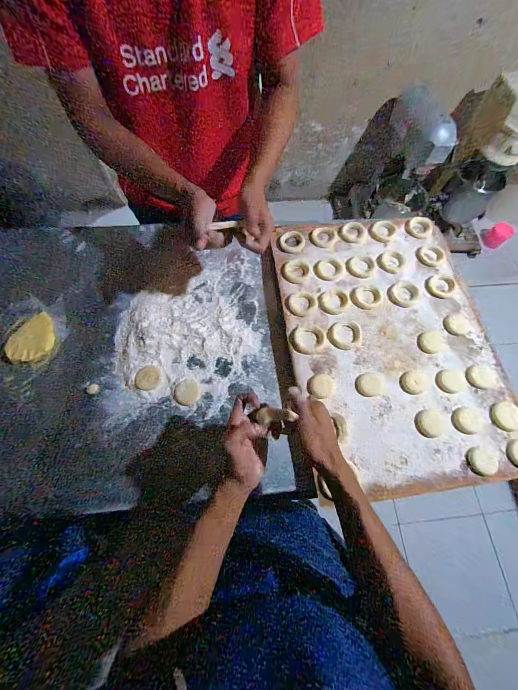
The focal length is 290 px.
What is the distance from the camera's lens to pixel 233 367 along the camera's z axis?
61.4 centimetres

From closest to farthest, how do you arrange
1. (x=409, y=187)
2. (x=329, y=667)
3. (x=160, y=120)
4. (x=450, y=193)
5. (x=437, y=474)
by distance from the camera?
(x=329, y=667)
(x=437, y=474)
(x=160, y=120)
(x=409, y=187)
(x=450, y=193)

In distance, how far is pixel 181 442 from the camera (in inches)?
21.75

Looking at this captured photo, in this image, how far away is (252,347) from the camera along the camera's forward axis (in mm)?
631

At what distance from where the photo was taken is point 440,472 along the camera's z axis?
515 millimetres

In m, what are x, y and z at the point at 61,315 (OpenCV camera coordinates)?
(-0.430, -0.065, 0.636)

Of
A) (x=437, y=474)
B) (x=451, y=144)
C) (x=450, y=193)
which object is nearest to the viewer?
(x=437, y=474)

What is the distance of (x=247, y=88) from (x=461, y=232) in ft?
6.52

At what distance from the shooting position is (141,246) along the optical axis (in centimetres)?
73.7

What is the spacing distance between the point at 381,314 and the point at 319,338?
0.511 ft

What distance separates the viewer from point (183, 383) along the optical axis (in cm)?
59.6

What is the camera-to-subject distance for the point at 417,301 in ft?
2.08

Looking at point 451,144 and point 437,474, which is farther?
point 451,144

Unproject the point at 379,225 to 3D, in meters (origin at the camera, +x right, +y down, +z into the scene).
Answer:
(0.310, -0.308, 0.722)

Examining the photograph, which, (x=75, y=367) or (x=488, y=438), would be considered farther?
(x=75, y=367)

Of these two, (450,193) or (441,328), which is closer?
(441,328)

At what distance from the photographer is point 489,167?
5.537 feet

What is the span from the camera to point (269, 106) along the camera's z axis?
612mm

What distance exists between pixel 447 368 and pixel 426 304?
0.15 metres

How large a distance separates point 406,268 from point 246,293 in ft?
1.26

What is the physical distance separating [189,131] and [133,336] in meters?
0.45

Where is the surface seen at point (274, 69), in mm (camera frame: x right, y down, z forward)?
(30, -561, 565)

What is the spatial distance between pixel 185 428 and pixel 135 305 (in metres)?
0.30
